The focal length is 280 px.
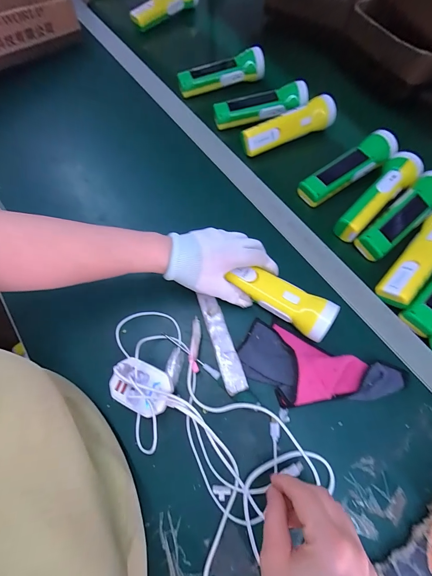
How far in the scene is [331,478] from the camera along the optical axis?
12.50 inches

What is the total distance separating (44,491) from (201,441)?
0.18 m

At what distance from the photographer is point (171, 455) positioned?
33.3cm

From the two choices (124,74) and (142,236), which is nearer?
(142,236)

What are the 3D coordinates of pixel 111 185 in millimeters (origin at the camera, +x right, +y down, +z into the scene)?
(-251, -246, 683)

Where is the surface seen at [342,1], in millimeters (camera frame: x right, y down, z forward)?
(286, -645, 641)

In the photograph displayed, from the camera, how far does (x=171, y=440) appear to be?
0.34 meters

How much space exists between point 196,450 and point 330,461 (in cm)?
15.5

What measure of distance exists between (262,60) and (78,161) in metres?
0.45

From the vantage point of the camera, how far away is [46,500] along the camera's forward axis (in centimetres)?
19.2

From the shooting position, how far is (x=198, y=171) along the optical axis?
0.57 meters

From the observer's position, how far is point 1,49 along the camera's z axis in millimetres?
538

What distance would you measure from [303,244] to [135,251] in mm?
262

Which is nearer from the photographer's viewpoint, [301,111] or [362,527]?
[362,527]

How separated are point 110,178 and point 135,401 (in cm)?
55.7

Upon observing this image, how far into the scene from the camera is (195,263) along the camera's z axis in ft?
1.13

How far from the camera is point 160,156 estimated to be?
62.7 cm

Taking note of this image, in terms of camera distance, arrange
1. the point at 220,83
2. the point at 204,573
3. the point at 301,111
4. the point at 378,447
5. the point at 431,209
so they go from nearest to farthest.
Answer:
1. the point at 204,573
2. the point at 378,447
3. the point at 431,209
4. the point at 301,111
5. the point at 220,83

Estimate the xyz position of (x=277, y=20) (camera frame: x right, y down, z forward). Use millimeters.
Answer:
(149, -650, 691)

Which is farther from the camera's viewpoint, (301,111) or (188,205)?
(188,205)

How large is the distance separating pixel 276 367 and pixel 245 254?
0.15 metres

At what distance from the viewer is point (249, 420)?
13.79 inches

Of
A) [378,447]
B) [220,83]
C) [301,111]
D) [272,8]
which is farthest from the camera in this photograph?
[272,8]
